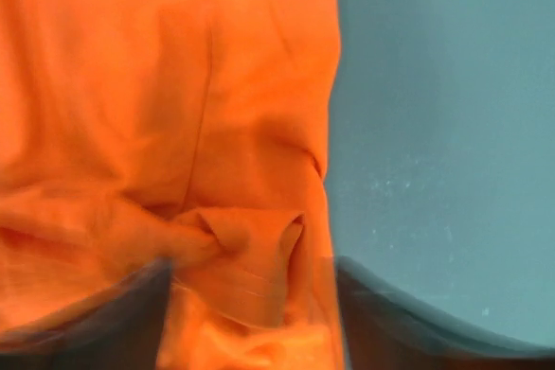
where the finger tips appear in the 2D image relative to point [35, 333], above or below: Above.
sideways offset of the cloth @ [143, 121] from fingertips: 4.2 cm left.
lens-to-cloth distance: 14.3 cm.
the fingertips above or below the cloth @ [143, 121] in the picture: Below.
